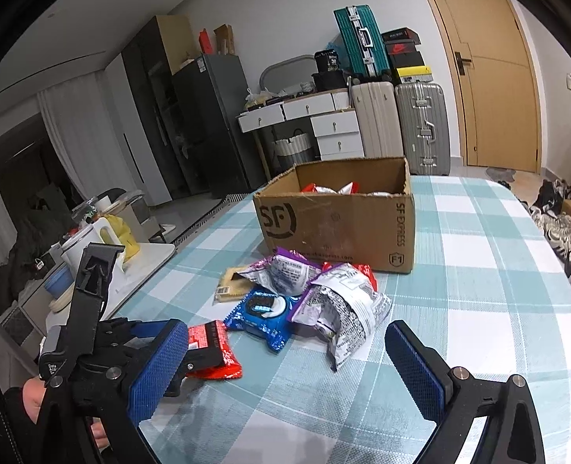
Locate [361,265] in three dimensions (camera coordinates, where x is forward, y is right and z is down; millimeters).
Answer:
(283, 93, 41)

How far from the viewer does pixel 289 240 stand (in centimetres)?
34.0

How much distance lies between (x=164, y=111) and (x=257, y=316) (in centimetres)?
303.3

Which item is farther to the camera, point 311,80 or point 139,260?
point 311,80

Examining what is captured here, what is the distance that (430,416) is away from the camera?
0.169ft

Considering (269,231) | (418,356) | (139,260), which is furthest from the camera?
(139,260)

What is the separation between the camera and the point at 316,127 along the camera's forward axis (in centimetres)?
189.6

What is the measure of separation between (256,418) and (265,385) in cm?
3.7

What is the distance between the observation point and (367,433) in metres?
0.132

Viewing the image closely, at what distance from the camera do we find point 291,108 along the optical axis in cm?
187.9

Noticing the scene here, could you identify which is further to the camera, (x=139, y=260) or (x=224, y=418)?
(x=139, y=260)

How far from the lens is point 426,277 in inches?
10.40

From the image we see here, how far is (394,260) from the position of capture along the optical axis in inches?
10.80

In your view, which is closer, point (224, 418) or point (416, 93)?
point (224, 418)

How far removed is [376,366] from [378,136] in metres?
1.887

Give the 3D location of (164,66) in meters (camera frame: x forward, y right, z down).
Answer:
(2.045, -1.405, -1.989)

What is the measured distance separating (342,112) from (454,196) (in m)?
1.584

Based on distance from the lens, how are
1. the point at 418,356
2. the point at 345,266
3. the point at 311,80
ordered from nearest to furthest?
the point at 418,356 → the point at 345,266 → the point at 311,80

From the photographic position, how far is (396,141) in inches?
65.23

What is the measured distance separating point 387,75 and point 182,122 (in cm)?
220.5

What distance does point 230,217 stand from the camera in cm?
62.4

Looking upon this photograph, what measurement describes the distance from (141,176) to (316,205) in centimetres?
358.2

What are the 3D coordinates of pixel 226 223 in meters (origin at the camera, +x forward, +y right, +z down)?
(0.593, -0.148, -0.022)
